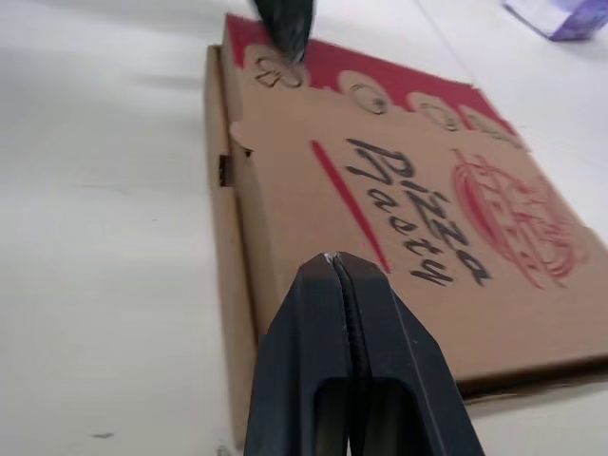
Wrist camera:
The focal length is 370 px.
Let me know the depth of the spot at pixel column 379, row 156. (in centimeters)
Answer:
Approx. 16.0 cm.
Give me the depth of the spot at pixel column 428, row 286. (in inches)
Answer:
Approx. 4.9 in.
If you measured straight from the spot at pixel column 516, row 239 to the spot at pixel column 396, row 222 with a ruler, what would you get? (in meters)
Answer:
Approx. 0.065 m.
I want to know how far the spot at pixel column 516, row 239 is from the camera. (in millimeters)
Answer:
Approx. 163 mm.
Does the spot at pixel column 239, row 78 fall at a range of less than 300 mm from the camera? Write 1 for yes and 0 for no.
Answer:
1
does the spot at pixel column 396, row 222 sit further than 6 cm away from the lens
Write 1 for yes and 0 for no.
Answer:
1
